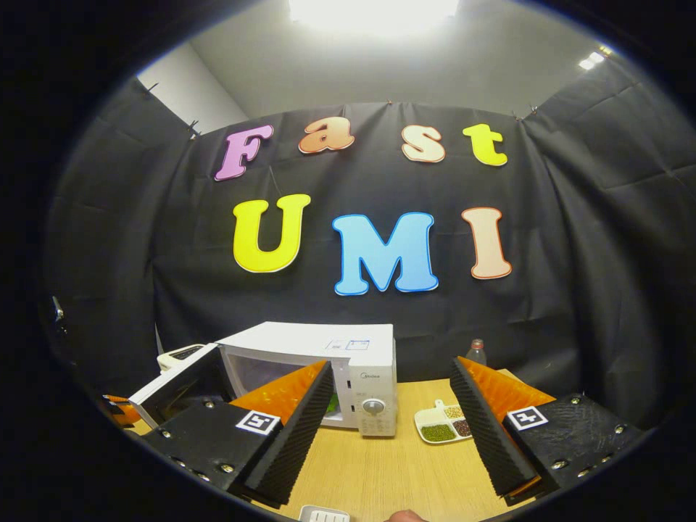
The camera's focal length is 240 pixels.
If I'm looking through this camera, how far away is the surface at (296, 334)? Give it in cm. Digits only.
57.4
If I'm looking through this camera, how far away is the surface at (425, 283)? Give it in cm. Digits only.
73.3
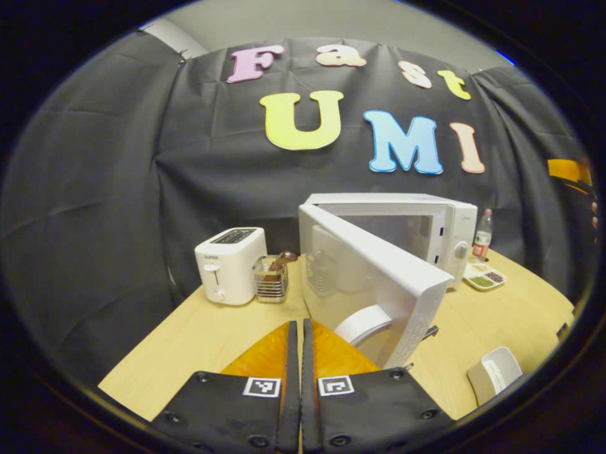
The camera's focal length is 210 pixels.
If I'm looking through this camera, how far away is the surface at (440, 113)? Give it in cm. Digits only.
67.0
If I'm looking through this camera, how far away is the surface at (309, 338)? Give it in cm. Digits only.
11.1
